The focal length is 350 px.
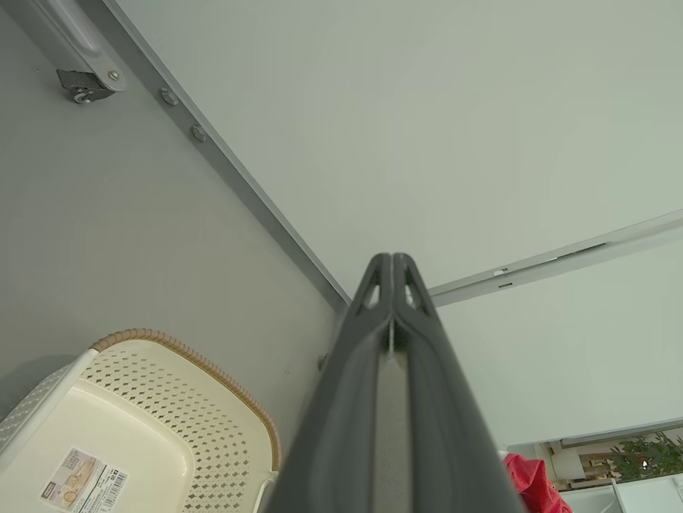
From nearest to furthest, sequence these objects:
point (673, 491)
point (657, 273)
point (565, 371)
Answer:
point (657, 273), point (565, 371), point (673, 491)

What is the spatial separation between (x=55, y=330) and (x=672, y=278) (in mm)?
1178

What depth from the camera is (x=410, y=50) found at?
542 mm

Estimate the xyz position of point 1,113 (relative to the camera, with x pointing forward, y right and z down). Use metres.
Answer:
(0.456, -0.430, -0.180)

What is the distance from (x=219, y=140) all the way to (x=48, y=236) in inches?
13.21

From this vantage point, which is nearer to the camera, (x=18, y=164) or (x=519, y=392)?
(x=18, y=164)

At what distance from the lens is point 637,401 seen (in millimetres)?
1070

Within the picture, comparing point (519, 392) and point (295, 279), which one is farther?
point (519, 392)

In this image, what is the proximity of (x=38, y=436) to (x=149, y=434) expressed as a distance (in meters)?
0.121

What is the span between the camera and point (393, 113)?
0.612 m

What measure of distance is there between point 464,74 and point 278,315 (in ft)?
1.967

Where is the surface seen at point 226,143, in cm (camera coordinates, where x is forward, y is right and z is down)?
(70.1, -22.2, -22.1)

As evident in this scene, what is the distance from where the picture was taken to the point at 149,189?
0.614 m

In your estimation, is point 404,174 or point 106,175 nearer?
point 106,175

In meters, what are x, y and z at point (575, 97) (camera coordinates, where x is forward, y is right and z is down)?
(0.541, 0.401, -0.273)

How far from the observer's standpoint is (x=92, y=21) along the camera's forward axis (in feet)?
1.983

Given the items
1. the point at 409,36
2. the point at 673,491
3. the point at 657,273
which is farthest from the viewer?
the point at 673,491

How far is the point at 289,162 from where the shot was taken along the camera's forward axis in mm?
706

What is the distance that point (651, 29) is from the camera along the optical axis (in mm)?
456

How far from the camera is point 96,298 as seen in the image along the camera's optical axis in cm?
49.2

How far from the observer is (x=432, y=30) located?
0.519m

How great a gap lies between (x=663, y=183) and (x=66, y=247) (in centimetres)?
100.9

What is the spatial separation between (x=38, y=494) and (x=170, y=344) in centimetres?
19.1
